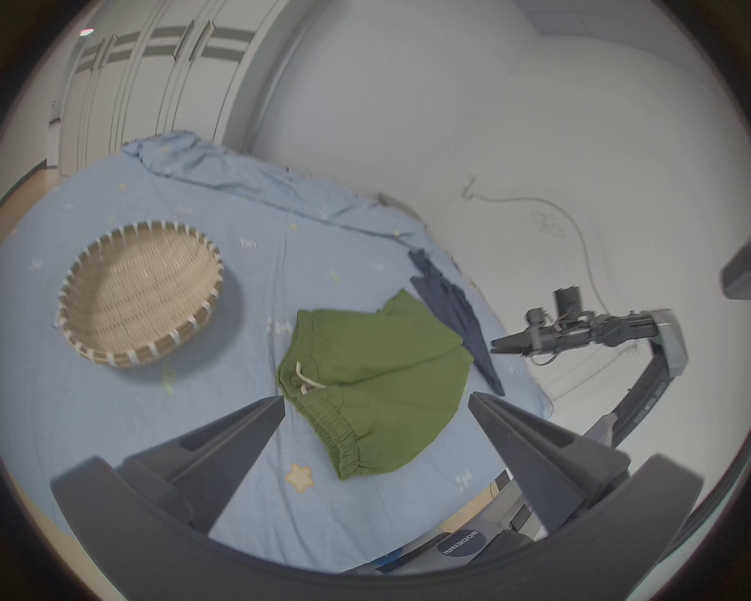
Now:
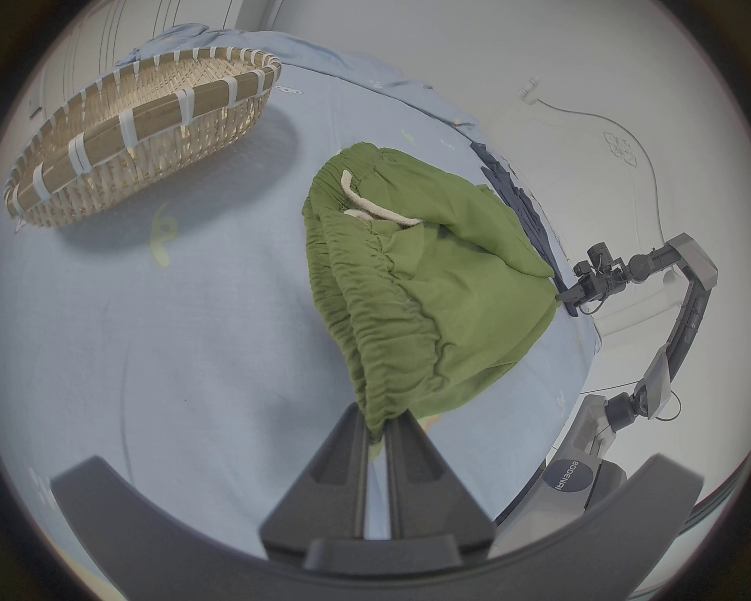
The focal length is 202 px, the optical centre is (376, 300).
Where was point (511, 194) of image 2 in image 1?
[439, 297]
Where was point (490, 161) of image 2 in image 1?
[424, 266]
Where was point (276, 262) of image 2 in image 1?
[224, 399]
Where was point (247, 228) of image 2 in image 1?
[211, 379]
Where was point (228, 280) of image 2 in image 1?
[202, 407]
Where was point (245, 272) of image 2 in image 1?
[209, 404]
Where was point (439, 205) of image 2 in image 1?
[314, 363]
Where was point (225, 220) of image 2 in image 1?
[200, 373]
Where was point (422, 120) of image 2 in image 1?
[360, 244]
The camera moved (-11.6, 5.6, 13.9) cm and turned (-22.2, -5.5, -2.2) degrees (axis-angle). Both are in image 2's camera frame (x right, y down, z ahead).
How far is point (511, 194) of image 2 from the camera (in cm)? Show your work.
Match in image 1: (439, 297)
Lens distortion: too large to triangulate
Depth by eye ≈ 51.5 cm
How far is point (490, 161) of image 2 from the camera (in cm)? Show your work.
Match in image 1: (424, 266)
Lens distortion: too large to triangulate
Depth by eye ≈ 57.4 cm
